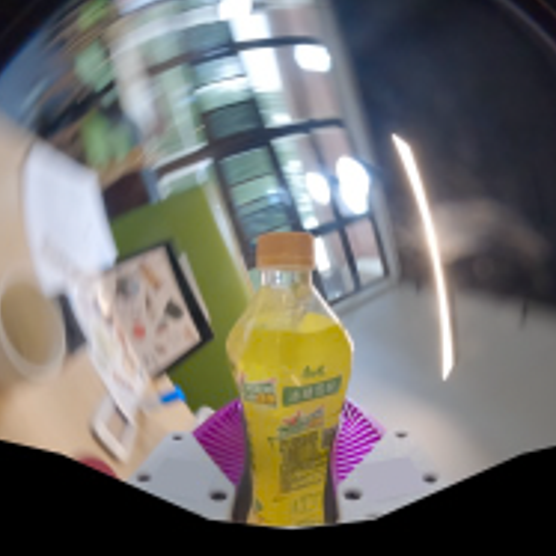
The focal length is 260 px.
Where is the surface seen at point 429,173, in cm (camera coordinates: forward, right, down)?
(189.4, 133.1, -95.6)

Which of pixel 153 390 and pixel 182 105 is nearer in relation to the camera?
pixel 153 390

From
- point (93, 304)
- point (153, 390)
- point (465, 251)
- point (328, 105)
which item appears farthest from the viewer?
point (328, 105)

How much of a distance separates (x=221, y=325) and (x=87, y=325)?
771 mm

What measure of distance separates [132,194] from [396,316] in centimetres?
270.6

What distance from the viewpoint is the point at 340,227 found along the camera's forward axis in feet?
9.29

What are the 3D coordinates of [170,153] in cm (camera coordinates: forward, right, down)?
(231.9, -112.8, -131.2)

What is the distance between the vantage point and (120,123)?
1.83 meters

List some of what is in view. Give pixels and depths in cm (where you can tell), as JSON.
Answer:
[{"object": "green panel", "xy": [185, 236], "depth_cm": 99.2}, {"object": "white cup", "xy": [22, 325]}, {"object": "orange cap", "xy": [283, 251]}, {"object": "bottle", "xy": [289, 379]}]

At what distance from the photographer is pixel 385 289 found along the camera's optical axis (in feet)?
8.90

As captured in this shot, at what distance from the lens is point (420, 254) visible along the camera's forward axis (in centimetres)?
238.3

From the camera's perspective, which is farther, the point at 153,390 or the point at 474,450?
the point at 474,450

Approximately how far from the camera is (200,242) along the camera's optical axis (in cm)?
101.0

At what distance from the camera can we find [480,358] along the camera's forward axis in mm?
1144

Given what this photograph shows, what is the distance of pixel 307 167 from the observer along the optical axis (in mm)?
2682

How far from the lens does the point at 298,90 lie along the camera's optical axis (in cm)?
241.8

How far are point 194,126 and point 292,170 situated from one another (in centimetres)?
119.2

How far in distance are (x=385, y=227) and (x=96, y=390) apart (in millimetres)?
2882
